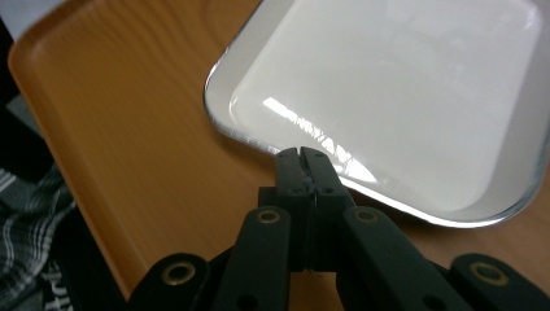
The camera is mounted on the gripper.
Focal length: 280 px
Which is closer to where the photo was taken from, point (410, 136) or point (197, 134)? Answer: That would be point (410, 136).
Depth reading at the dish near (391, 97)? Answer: Approximately 5.8 inches.
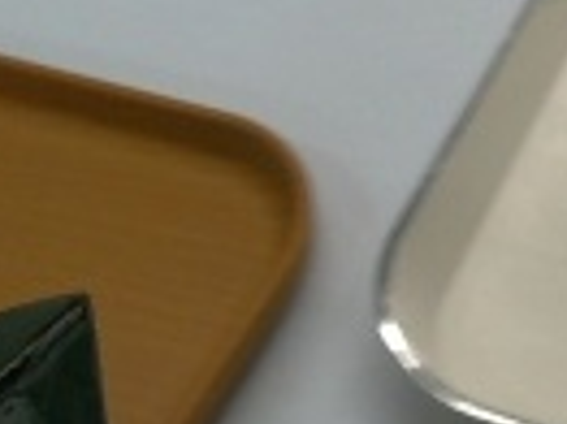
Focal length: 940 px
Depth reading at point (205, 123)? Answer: Approximately 8.4 inches.
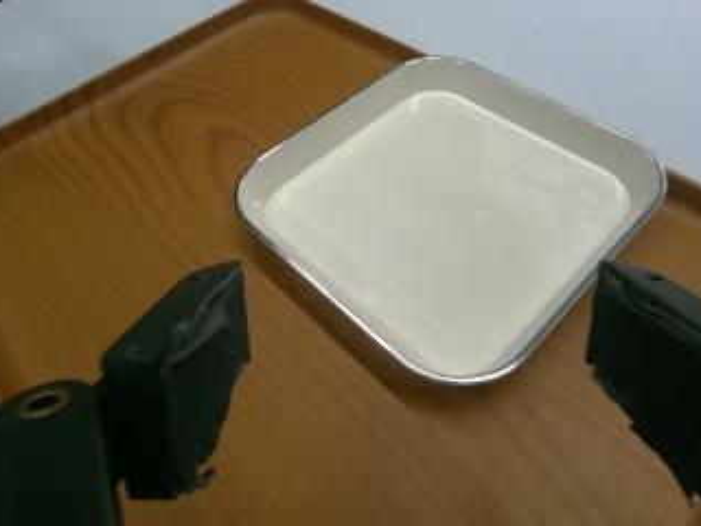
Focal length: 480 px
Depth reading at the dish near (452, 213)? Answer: Approximately 8.7 inches.
